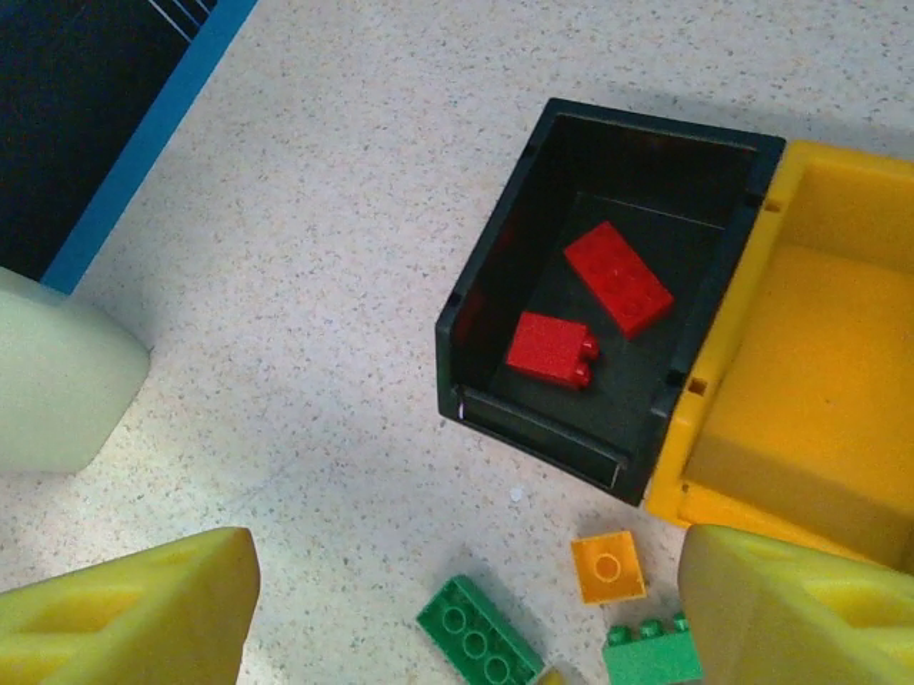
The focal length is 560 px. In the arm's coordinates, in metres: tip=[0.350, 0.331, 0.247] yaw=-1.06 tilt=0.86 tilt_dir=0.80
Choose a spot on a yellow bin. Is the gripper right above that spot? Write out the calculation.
Yellow bin: at (800, 414)
Spot straight below the gripper: (600, 553)
Offset right in the image ~ 0.105 m
Offset up in the image ~ 0.066 m
Image right, in the arm's axes = (cos(yaw), sin(yaw)) = (cos(-1.06), sin(-1.06)) = (0.489, -0.872)
Image up, in the arm's axes = (-sin(yaw), cos(yaw)) = (0.872, 0.489)
Move = offset right * image right + offset up * image up = 0.105 * (0.489, -0.872) + 0.066 * (0.872, 0.489) = (0.109, -0.059) m
Goal = tip + move = (0.350, 0.331) + (0.109, -0.059) = (0.459, 0.272) m
Distance to move = sqrt(0.109**2 + (-0.059)**2) = 0.124 m
Lined up (within 0.02 m)? 0.124 >= 0.02, so no
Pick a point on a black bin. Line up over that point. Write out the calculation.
Black bin: at (479, 306)
Spot straight below the gripper: (600, 553)
Offset right in the image ~ -0.049 m
Offset up in the image ~ 0.126 m
Image right, in the arm's axes = (cos(yaw), sin(yaw)) = (cos(-1.06), sin(-1.06)) = (0.489, -0.872)
Image up, in the arm's axes = (-sin(yaw), cos(yaw)) = (0.872, 0.489)
Move = offset right * image right + offset up * image up = -0.049 * (0.489, -0.872) + 0.126 * (0.872, 0.489) = (0.086, 0.104) m
Goal = tip + move = (0.350, 0.331) + (0.086, 0.104) = (0.436, 0.435) m
Distance to move = sqrt(0.086**2 + 0.104**2) = 0.135 m
Lined up already (within 0.02 m)? 0.135 >= 0.02, so no
